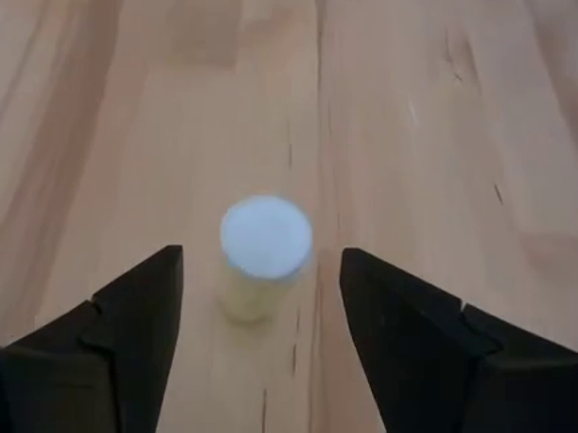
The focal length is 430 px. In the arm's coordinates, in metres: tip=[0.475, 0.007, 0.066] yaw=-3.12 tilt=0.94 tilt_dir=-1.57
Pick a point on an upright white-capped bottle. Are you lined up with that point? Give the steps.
Upright white-capped bottle: at (266, 254)
Going straight down, the gripper lands at: (266, 288)
Gap right in the picture ≈ 0.000 m
Gap up in the picture ≈ 0.009 m
Picture right, in the arm's axes = (cos(yaw), sin(yaw)) = (cos(-3.12), sin(-3.12)) = (-1.000, -0.022)
Picture up, in the arm's axes = (-sin(yaw), cos(yaw)) = (0.022, -1.000)
Move = gap right * picture right + gap up * picture up = 0.000 * (-1.000, -0.022) + 0.009 * (0.022, -1.000) = (0.000, -0.009) m
New position = tip + move = (0.475, 0.007) + (0.000, -0.009) = (0.475, -0.002) m
Distance to move = sqrt(0.000^2 + (-0.009)^2) = 0.009 m
Lined up (within 0.02 m)? 0.009 < 0.02, so yes
